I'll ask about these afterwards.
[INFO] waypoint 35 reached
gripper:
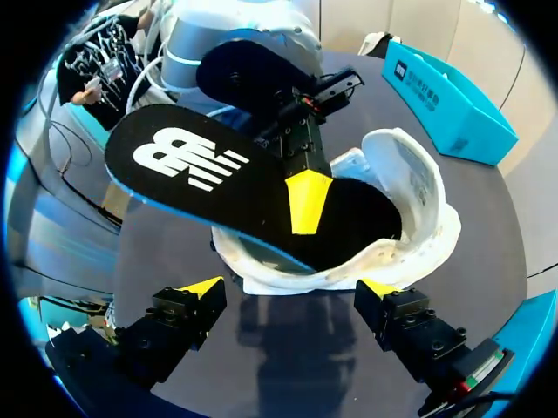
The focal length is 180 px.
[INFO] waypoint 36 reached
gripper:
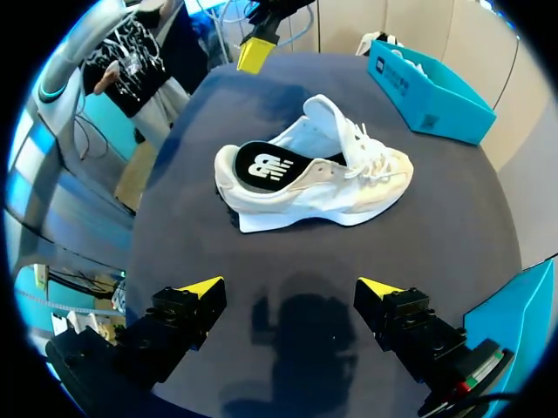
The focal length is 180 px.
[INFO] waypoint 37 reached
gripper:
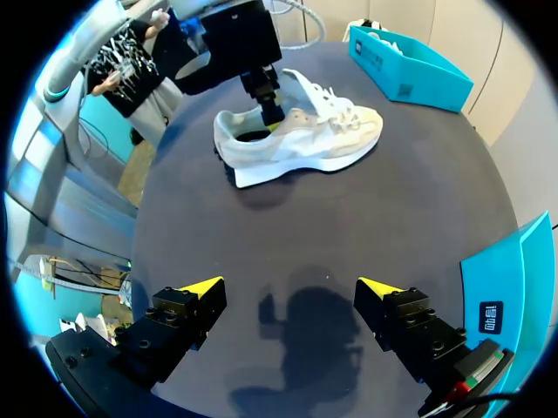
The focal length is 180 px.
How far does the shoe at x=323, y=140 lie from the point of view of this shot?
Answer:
It's roughly 24.2 cm from the lens.
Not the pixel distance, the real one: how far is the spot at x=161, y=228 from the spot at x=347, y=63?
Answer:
About 73.3 cm, straight-line.
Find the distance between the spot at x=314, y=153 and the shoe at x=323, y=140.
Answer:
About 2.3 cm.
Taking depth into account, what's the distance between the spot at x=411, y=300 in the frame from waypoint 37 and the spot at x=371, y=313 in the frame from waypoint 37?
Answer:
It's about 3.0 cm.
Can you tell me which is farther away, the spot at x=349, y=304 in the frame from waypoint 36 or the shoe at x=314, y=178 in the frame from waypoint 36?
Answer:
The spot at x=349, y=304 in the frame from waypoint 36 is deeper.
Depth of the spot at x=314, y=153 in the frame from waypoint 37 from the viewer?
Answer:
The spot at x=314, y=153 in the frame from waypoint 37 sits about 25.2 cm away.
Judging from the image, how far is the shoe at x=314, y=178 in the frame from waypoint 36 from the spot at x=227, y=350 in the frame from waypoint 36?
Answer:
Around 25.9 cm, point to point.
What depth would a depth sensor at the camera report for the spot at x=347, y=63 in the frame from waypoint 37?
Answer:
It's about 45.6 cm away.
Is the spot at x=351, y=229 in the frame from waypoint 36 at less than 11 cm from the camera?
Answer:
No
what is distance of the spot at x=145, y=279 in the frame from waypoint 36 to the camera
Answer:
It's about 24.4 cm away.
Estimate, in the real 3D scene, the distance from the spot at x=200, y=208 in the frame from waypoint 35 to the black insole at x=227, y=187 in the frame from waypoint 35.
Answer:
~1.8 cm
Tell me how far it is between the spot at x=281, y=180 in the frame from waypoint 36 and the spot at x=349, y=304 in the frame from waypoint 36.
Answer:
About 18.8 cm, straight-line.
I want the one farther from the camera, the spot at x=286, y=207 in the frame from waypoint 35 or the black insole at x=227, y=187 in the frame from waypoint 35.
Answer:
the spot at x=286, y=207 in the frame from waypoint 35
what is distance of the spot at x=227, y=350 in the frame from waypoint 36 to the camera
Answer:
About 19.7 cm.
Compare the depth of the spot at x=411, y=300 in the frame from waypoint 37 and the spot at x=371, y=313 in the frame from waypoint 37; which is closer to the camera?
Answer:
The spot at x=411, y=300 in the frame from waypoint 37 is closer.
